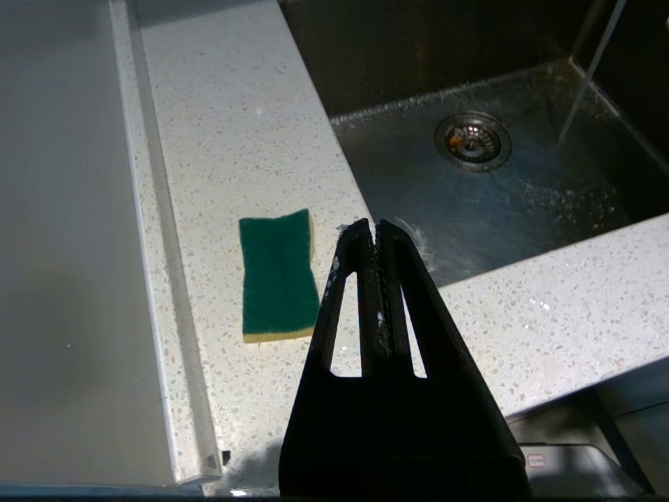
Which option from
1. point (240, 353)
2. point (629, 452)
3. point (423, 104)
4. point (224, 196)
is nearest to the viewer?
point (240, 353)

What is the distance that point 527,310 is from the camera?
0.333 metres

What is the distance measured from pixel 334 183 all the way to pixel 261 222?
7.0cm

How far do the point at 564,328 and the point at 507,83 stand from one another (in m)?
0.562

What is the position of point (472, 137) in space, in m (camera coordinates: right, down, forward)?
(0.216, -0.178, 0.712)

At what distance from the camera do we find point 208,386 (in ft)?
1.011

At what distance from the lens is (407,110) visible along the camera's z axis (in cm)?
73.5

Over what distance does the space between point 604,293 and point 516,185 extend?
0.359m

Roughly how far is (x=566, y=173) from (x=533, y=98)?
6.06 inches

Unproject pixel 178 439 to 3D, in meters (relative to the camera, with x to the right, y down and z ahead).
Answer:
(-0.087, 0.106, 0.251)

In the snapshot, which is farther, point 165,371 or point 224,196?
point 224,196

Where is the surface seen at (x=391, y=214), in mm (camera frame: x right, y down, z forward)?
(81, -51, 641)

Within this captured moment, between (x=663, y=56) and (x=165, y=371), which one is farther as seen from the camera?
(x=663, y=56)

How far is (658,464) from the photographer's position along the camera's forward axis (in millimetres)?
916

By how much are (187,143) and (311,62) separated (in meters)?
0.283

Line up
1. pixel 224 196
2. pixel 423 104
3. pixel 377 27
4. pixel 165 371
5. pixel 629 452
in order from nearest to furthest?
pixel 165 371 < pixel 224 196 < pixel 377 27 < pixel 423 104 < pixel 629 452

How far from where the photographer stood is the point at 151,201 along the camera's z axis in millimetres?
329

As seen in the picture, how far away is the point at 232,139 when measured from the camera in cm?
41.4

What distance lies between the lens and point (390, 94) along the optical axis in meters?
0.715

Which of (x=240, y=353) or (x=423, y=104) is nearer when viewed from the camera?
(x=240, y=353)

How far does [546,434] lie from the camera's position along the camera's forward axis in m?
1.004

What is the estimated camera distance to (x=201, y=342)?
324 mm

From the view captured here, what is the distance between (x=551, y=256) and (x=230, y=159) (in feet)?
0.925
